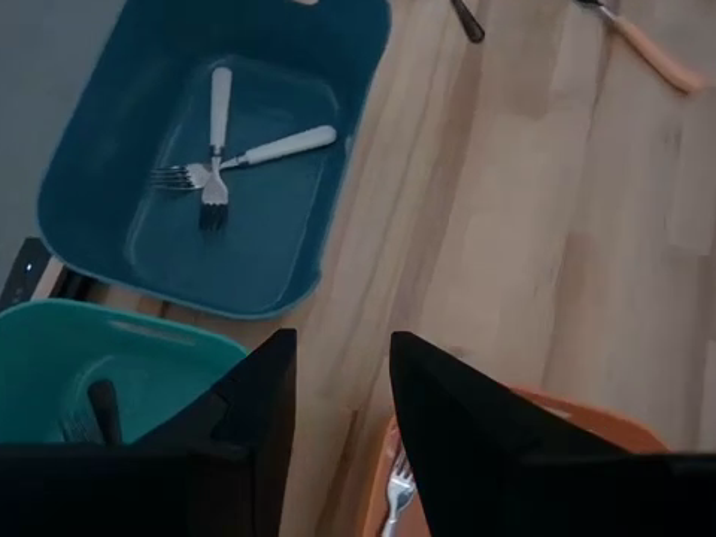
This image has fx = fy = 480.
> What's the lateral misalignment of the silver fork @ x=400, y=491 relative to the jaws? Roughly is fine. Tell me briefly.
Probably 0.06 meters to the right.
> Looking at this frame, should the TCP go left to align with the blue bin @ x=300, y=51?
Yes
> How much do the fingers need to go left or right to get in line with the teal bin @ x=58, y=343? Roughly is fine. Tell me briefly.
Maybe 0.18 meters to the left.
